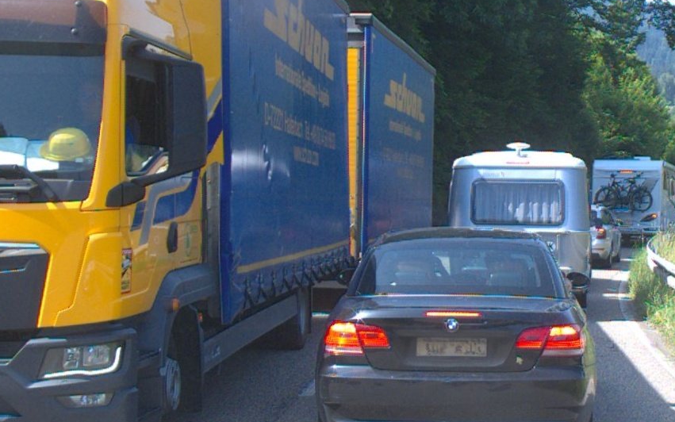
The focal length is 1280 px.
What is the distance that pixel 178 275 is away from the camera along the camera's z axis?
8.47 metres

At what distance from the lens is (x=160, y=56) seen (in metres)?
8.03

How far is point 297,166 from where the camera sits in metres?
12.5

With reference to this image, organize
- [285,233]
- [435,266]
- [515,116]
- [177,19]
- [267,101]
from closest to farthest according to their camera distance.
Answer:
1. [435,266]
2. [177,19]
3. [267,101]
4. [285,233]
5. [515,116]

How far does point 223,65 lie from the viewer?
9705 millimetres

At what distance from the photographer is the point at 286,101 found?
11.9m

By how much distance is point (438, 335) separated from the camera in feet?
24.0

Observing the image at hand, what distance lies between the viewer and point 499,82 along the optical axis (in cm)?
5320

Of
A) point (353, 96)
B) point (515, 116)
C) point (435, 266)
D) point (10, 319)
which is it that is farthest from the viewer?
point (515, 116)

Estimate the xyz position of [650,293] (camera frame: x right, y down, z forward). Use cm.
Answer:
(441, 112, 1773)

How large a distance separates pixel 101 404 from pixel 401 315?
1.85 metres

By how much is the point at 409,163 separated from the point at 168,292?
13863 mm

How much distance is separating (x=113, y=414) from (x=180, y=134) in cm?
196

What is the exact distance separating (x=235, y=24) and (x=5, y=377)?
10.9 ft

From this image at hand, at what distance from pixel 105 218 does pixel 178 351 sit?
3.44ft

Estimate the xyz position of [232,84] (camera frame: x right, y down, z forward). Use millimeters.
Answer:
(-783, -911, 9852)

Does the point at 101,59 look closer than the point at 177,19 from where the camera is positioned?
Yes

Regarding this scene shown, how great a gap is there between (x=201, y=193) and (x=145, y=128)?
2.19 ft

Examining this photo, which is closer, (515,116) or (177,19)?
(177,19)

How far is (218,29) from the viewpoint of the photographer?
31.9ft

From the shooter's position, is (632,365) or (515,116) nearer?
(632,365)

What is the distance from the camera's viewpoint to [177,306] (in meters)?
8.44

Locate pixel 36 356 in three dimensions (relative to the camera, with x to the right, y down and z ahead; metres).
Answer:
(-1.75, 0.82, 7.78)
